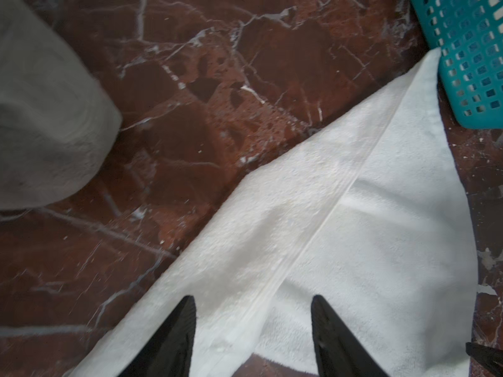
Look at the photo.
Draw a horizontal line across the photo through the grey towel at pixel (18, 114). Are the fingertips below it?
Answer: yes
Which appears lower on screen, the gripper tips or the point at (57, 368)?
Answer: the point at (57, 368)
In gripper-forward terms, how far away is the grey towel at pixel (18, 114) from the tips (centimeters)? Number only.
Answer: 5.7
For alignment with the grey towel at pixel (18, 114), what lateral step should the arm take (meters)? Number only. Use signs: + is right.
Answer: -0.124
